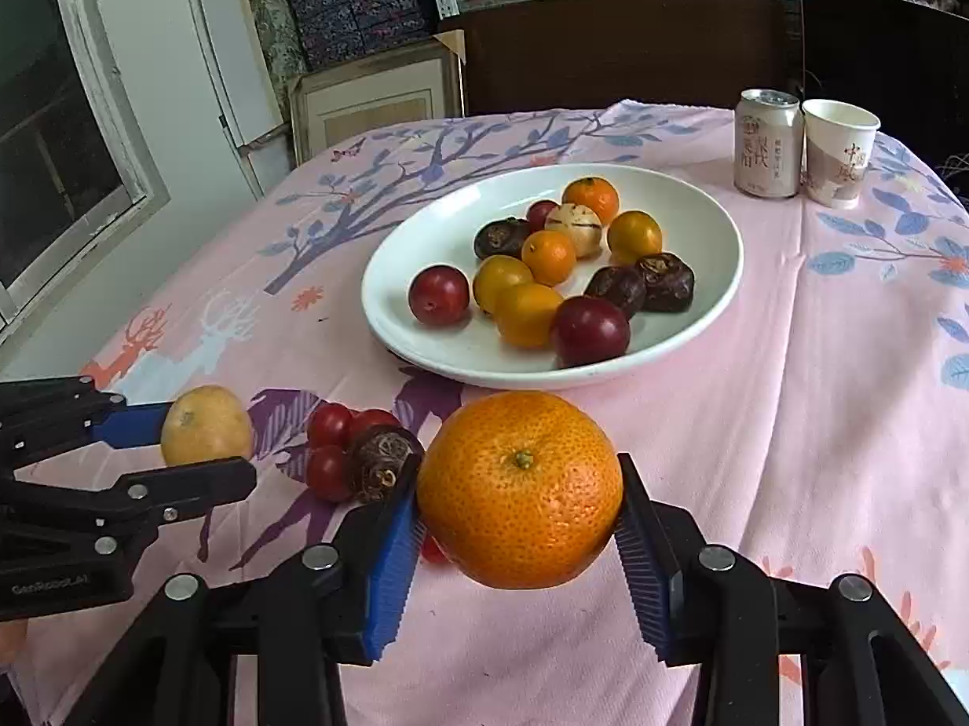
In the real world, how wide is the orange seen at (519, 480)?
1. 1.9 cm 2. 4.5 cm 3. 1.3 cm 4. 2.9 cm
2
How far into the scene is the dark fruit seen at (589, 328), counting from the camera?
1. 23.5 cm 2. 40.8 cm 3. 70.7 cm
1
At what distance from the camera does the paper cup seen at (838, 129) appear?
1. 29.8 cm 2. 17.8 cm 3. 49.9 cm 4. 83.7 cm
1
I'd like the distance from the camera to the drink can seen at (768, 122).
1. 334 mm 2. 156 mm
1
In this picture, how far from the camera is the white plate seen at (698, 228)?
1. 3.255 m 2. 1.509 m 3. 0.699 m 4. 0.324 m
4
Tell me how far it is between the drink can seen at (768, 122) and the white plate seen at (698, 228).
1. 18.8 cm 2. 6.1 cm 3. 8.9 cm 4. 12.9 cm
4
